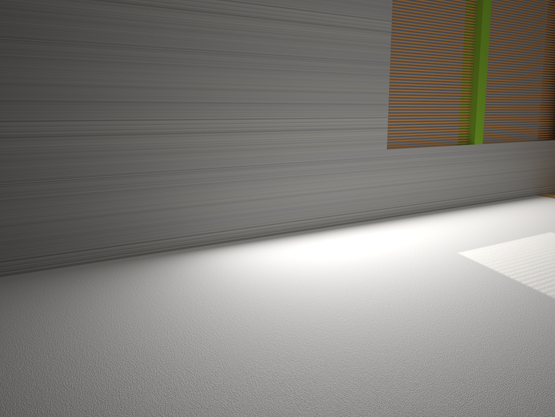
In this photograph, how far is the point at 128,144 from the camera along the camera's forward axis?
3354 millimetres

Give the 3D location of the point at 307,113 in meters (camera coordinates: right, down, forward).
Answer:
(0.25, -0.79, 4.06)

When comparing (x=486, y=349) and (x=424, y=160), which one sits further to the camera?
(x=424, y=160)

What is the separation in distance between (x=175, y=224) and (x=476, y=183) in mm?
3413

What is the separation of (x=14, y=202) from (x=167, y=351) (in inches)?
61.9

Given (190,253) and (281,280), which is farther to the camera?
(190,253)

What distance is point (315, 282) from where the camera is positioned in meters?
3.06

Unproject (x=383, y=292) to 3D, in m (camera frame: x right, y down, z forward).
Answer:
(0.62, 0.49, 2.92)

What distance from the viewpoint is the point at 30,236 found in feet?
10.3

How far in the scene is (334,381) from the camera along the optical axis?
2.01 meters

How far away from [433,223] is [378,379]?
2786mm

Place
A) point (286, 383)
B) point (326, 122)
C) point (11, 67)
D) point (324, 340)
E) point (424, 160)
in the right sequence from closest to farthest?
point (286, 383), point (324, 340), point (11, 67), point (326, 122), point (424, 160)

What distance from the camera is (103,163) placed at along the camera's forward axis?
10.8 ft

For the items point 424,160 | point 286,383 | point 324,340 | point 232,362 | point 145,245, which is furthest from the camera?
point 424,160

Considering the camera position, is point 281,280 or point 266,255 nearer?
point 281,280

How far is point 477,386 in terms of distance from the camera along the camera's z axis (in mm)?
1987

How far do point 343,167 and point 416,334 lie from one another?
2186mm

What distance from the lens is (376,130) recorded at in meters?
4.49

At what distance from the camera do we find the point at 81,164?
3220 mm

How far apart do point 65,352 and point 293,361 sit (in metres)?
1.00

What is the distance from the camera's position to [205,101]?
3.58m

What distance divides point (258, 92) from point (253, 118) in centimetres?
21

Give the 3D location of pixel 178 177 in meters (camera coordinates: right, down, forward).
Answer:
(-0.72, -0.23, 3.59)
